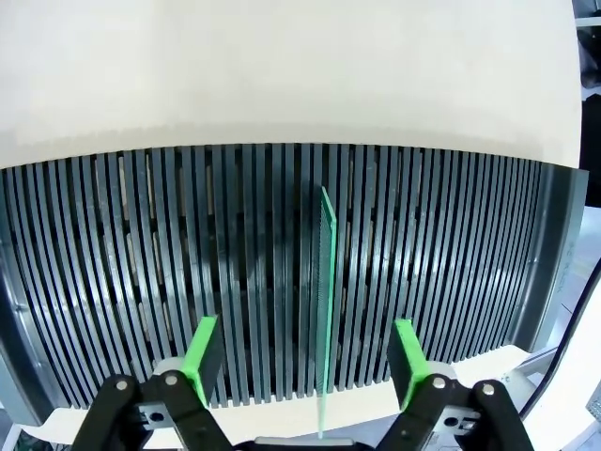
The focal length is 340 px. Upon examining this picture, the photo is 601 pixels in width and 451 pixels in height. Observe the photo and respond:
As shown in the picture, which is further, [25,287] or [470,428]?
[25,287]

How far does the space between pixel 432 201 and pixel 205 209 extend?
0.469 feet

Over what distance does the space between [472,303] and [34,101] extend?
351 millimetres

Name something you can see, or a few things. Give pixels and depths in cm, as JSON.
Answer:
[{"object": "slotted rack", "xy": [142, 283], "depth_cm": 17.9}]

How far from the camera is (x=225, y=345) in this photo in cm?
20.5

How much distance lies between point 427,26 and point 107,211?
0.240 metres

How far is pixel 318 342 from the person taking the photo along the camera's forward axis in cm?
21.7

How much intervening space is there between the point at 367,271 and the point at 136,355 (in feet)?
0.534

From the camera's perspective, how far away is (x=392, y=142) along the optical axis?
0.215 meters

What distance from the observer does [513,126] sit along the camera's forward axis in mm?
235

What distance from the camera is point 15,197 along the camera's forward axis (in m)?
0.144

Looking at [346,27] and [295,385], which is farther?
[295,385]

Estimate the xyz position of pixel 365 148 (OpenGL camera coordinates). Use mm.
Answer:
(38, 50, -191)

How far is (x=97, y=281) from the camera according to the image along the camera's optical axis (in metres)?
0.173

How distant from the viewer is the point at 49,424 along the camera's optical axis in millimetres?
211

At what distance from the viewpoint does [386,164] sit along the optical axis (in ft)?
0.646

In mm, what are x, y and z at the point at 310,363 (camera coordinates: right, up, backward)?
(7, -90, -224)

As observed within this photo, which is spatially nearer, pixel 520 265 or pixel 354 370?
pixel 354 370
